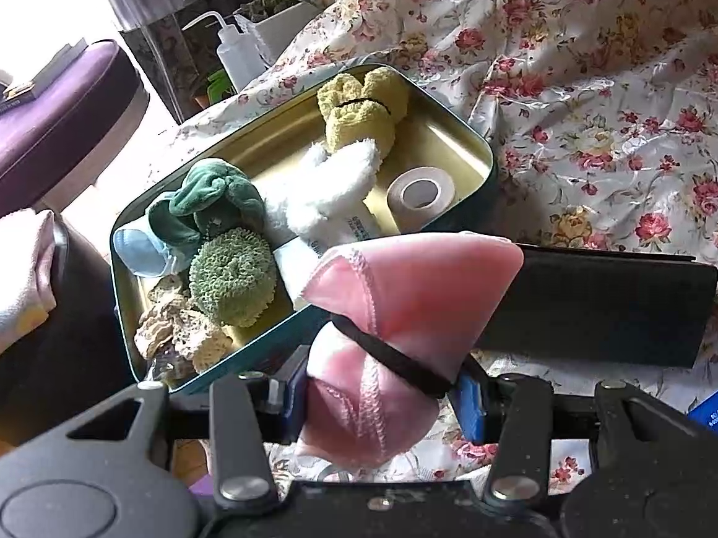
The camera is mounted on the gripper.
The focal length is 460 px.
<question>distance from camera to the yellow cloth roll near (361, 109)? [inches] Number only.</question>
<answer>13.6</answer>
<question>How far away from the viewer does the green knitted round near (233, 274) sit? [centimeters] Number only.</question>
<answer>29.0</answer>
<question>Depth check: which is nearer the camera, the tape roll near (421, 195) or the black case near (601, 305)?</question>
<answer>black case</answer>
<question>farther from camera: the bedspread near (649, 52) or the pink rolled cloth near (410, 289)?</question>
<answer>bedspread</answer>
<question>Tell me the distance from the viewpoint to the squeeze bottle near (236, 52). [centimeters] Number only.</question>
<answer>66.3</answer>
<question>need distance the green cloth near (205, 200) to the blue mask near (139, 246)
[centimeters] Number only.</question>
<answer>8.5</answer>
